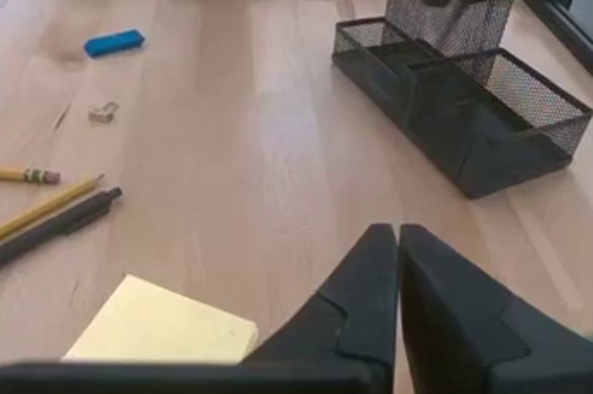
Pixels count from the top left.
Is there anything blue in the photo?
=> Yes, a small blue block.
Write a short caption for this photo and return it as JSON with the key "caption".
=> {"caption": "A gripper above a desk with pencils, a yellow note pad and a black mesh organizer"}
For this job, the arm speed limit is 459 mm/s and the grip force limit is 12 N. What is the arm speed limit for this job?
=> 459 mm/s
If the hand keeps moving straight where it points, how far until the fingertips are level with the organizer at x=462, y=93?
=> ~37.2 cm
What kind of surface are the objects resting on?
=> A light wooden tabletop.
